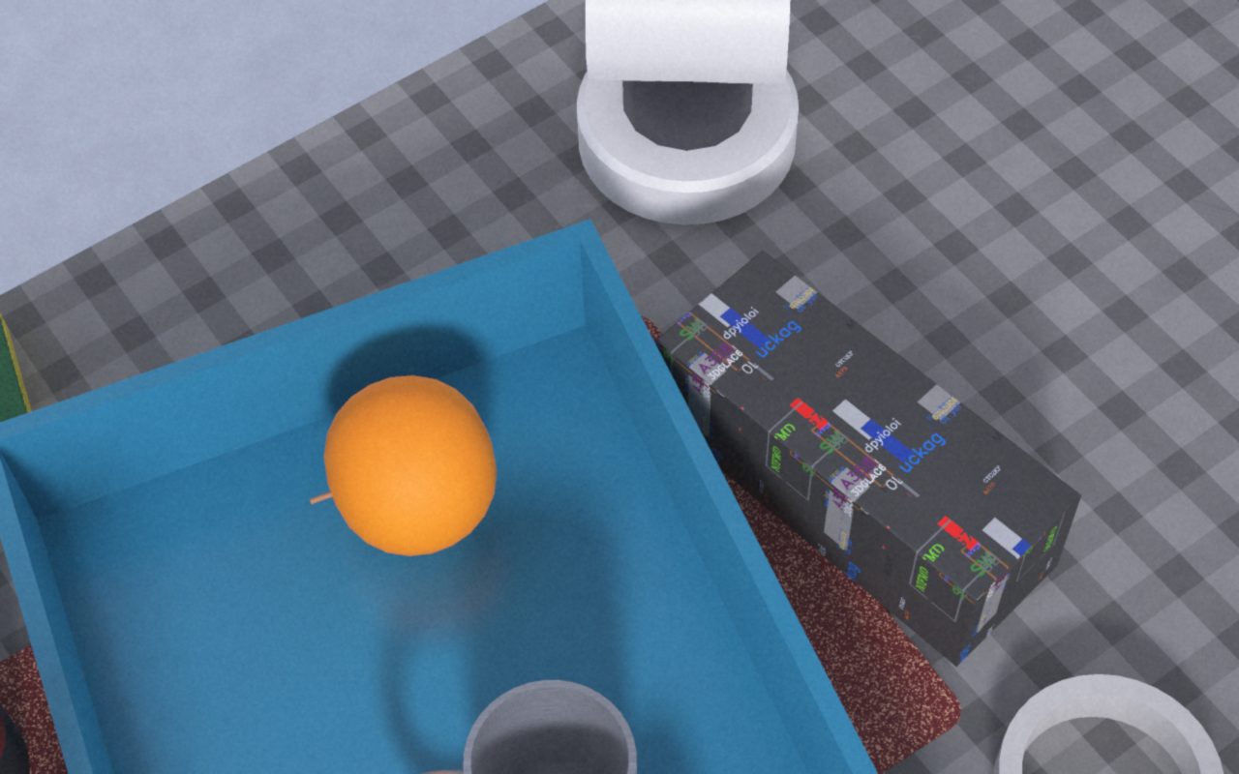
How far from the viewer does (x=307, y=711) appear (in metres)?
0.914

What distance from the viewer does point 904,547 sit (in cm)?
88.2

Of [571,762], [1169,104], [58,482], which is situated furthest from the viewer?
[1169,104]

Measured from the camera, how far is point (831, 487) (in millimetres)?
898

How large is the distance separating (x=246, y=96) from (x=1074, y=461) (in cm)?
117.9

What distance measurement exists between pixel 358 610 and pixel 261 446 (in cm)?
10.3

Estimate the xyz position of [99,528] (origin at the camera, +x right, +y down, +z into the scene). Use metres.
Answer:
(-0.247, 0.067, 0.966)

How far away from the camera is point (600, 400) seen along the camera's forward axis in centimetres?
100.0

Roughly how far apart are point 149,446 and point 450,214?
0.684 ft

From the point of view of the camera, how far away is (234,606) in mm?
943

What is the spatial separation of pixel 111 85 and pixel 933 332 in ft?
3.863

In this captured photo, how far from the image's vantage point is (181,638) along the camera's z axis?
3.065 feet

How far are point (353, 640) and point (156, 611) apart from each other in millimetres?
94

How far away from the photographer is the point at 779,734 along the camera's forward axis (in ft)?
2.963

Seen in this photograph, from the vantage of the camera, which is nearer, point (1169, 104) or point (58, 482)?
point (58, 482)

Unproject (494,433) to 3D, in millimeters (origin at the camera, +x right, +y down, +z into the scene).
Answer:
(-61, 23, 990)

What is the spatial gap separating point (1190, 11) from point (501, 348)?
0.439 metres

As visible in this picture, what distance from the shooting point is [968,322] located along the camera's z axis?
102.4cm

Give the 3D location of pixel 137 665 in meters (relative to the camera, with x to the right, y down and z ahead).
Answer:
(-0.219, 0.127, 0.927)

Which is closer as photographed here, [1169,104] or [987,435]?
[987,435]

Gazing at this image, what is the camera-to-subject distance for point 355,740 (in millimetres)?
906

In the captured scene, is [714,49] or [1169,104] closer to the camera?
[714,49]

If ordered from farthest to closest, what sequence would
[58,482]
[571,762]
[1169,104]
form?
[1169,104] > [58,482] > [571,762]
